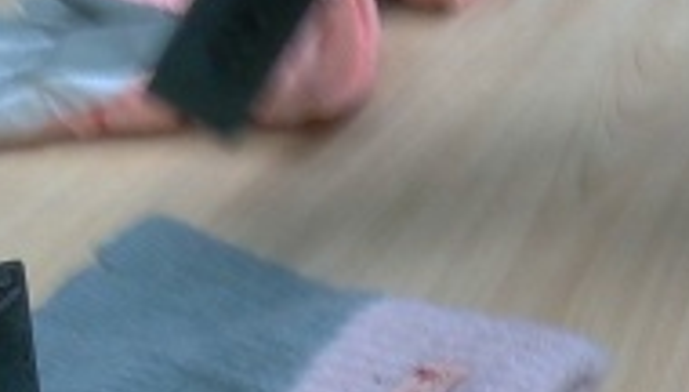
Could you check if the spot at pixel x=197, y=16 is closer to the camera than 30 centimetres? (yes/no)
Yes
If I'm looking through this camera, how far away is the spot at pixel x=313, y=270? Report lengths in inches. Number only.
9.3
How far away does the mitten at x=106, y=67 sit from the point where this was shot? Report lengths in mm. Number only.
317
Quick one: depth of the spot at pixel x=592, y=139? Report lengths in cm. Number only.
27.2
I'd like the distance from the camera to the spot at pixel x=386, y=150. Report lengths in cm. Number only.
28.7
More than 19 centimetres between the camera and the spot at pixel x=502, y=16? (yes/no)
Yes
